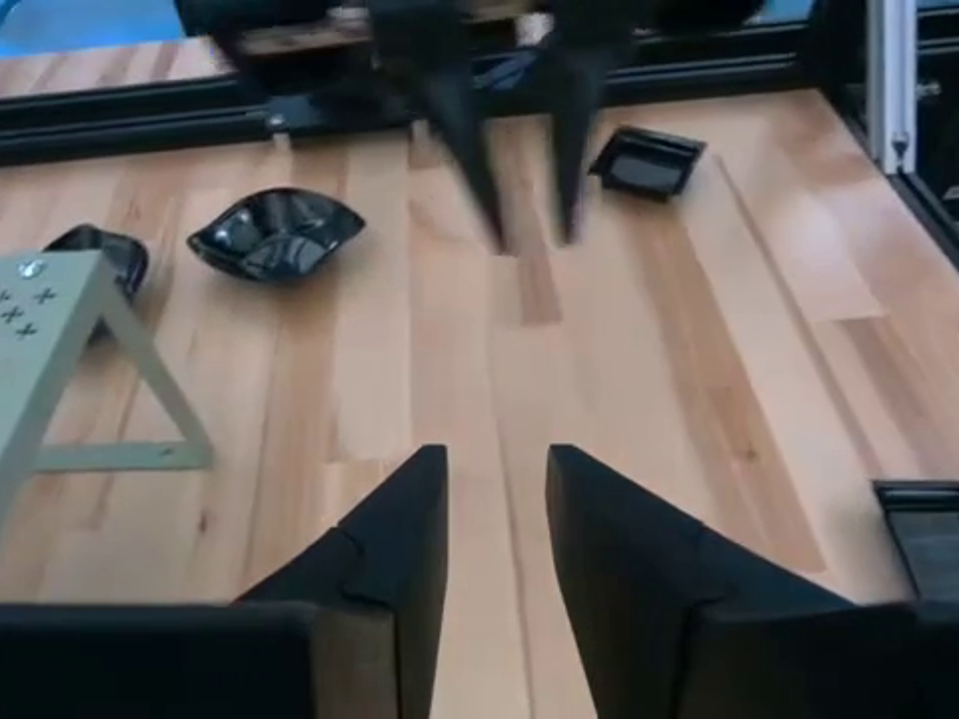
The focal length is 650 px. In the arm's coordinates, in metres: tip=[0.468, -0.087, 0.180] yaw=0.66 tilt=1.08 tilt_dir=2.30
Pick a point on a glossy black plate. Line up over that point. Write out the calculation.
Glossy black plate: at (280, 232)
Going straight down, the gripper lands: below the picture
Offset right in the picture ≈ -0.133 m
Offset up in the picture ≈ 0.275 m
Picture right, in the arm's axes = (cos(yaw), sin(yaw)) = (cos(0.66), sin(0.66)) = (0.790, 0.613)
Picture up, in the arm's axes = (-sin(yaw), cos(yaw)) = (-0.613, 0.790)
Move = offset right × picture right + offset up × picture up = -0.133 × (0.790, 0.613) + 0.275 × (-0.613, 0.790) = (-0.274, 0.136) m
Goal = tip + move = (0.468, -0.087) + (-0.274, 0.136) = (0.194, 0.049) m
Distance to move = √((-0.274)² + 0.136²) = 0.306 m
Lined up before moving (within 0.02 m)? 0.306 ≥ 0.02, so no
